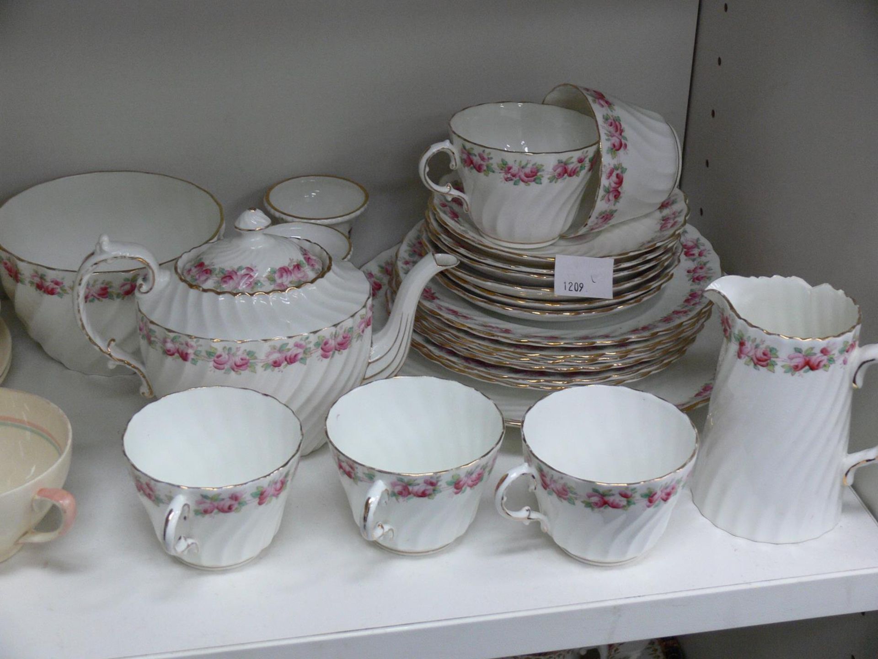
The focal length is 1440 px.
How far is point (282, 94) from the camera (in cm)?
88.0
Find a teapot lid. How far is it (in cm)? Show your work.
Position in the image: (252, 261)
Endpoints: (175, 266), (331, 257)
Span in the image = sqrt((331 - 175)^2 + (266 - 257)^2) = 156 px
Actual span ≈ 8.0 cm
Depth = focal length * actual span / span in the image = 1440 * 8.0 / 156 = 73.8 cm
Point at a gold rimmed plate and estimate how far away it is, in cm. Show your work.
Position in the image: (581, 329)
Endpoints: (423, 308), (708, 300)
Span in the image = sqrt((708 - 423)^2 + (308 - 300)^2) = 285 px
Actual span ≈ 16.1 cm
Depth = focal length * actual span / span in the image = 1440 * 16.1 / 285 = 81.3 cm
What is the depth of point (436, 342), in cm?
81.6
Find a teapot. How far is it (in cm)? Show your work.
Position in the image: (258, 319)
Endpoints: (74, 303), (411, 332)
Span in the image = sqrt((411 - 74)^2 + (332 - 303)^2) = 338 px
Actual span ≈ 17.2 cm
Depth = focal length * actual span / span in the image = 1440 * 17.2 / 338 = 73.3 cm
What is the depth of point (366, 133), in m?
0.900
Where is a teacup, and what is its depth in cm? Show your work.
Position in the image: (603, 469)
Endpoints: (524, 522), (679, 411)
Span in the image = sqrt((679 - 524)^2 + (522 - 411)^2) = 191 px
Actual span ≈ 9.6 cm
Depth = focal length * actual span / span in the image = 1440 * 9.6 / 191 = 72.4 cm
